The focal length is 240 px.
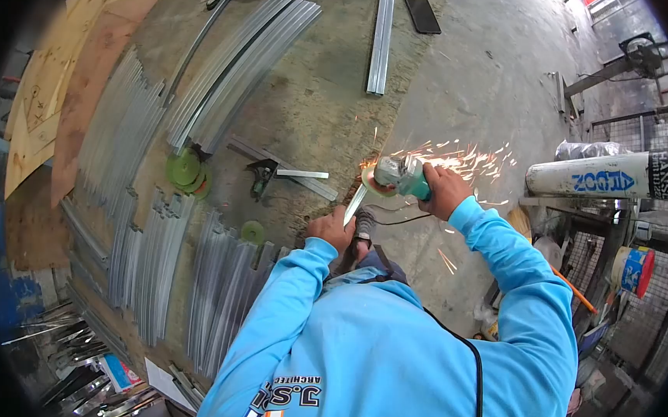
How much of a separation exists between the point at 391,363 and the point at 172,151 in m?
0.71

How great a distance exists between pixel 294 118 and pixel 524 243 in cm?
56.4

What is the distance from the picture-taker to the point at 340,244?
1.630 ft

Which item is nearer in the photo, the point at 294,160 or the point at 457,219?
the point at 457,219

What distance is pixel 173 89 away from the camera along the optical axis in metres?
0.52

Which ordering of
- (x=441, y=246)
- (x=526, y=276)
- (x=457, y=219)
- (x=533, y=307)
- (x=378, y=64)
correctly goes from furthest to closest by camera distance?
1. (x=441, y=246)
2. (x=378, y=64)
3. (x=457, y=219)
4. (x=526, y=276)
5. (x=533, y=307)

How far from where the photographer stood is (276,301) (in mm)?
362

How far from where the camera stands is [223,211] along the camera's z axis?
56.7 cm

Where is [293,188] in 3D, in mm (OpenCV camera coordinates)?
(-96, -47, 561)

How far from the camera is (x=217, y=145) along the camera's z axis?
0.56 meters

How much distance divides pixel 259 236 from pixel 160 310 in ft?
1.49

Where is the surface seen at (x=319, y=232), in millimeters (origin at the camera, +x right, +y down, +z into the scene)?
(-30, 49, 497)

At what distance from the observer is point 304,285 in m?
0.41

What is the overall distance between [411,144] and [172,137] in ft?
3.73

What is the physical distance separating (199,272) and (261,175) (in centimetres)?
31.8

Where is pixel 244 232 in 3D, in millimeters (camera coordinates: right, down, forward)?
(-223, 60, 565)

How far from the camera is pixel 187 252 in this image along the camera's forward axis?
57.5 centimetres

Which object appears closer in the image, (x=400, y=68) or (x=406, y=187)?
(x=406, y=187)

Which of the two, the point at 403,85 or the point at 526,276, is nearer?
the point at 526,276

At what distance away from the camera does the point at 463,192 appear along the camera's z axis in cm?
41.1

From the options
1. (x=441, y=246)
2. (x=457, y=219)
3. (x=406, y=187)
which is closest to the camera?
(x=457, y=219)

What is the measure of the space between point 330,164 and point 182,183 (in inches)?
16.21

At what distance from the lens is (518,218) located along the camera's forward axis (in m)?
1.20
